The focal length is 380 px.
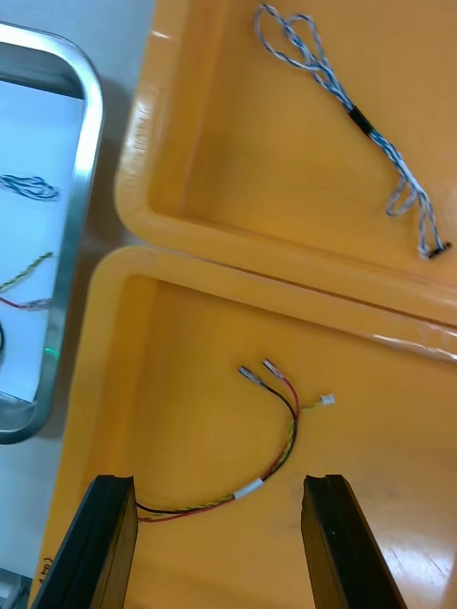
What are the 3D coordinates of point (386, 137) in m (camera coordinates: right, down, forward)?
(0.100, -0.101, 0.226)

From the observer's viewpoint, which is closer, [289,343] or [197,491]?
[289,343]

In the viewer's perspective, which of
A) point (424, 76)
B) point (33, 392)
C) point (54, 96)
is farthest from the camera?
point (33, 392)

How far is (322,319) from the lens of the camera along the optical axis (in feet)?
0.605

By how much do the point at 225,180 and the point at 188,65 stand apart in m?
0.068

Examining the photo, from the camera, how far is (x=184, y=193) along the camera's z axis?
24.2 centimetres

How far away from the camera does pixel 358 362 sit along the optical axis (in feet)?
0.820

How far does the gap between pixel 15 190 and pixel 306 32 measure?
20.9cm

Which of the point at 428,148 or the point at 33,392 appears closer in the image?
the point at 428,148

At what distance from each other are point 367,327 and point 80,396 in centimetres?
15.4

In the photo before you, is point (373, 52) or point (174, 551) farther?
point (174, 551)

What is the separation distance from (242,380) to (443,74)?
0.732 feet

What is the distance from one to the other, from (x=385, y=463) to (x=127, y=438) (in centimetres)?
18.5

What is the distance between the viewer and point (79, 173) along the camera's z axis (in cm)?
21.8

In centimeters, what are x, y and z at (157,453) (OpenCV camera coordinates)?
(-4.6, 11.0, 27.5)

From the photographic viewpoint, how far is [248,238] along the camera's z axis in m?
0.183

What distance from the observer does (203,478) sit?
0.899 feet

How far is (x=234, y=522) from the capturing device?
0.912 feet

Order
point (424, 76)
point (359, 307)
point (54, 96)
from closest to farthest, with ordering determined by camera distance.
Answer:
point (359, 307)
point (424, 76)
point (54, 96)

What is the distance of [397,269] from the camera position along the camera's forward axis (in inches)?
9.38

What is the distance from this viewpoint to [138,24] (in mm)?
231

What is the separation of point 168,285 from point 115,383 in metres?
0.072

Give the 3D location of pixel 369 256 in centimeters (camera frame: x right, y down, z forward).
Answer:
(9.5, -3.0, 23.9)
